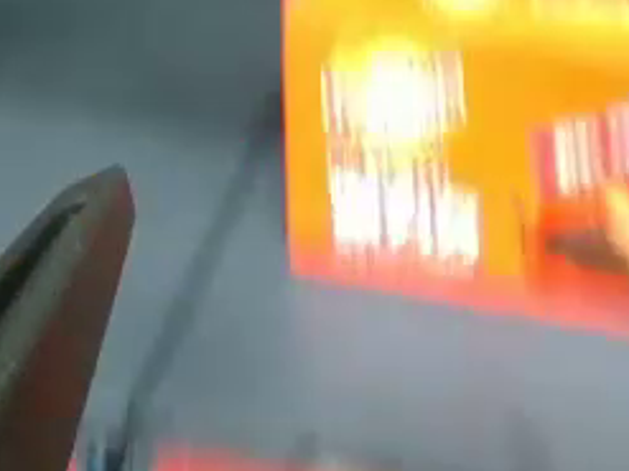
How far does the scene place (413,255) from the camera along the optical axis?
0.287 meters

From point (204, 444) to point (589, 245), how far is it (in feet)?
0.452

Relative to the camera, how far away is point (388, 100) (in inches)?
9.66

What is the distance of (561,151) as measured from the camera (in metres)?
0.248

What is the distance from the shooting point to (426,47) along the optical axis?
0.231m

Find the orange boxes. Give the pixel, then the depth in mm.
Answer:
(609, 148), 245 mm

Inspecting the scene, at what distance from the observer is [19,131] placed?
1.154 feet

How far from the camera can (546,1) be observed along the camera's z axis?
0.223 meters

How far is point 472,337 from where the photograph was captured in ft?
0.895

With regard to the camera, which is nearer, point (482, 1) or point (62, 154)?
point (482, 1)

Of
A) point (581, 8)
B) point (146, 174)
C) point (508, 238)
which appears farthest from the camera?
point (146, 174)

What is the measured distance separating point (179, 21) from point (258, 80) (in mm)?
66

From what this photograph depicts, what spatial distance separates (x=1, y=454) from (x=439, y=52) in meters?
0.177

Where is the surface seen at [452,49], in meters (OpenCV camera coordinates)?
(0.039, -0.052, 0.230)

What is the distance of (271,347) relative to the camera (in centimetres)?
27.1

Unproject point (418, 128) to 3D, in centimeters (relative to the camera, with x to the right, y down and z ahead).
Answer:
(3.2, -3.2, 25.0)

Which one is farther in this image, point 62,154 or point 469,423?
point 62,154

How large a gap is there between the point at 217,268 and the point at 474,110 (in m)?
0.107
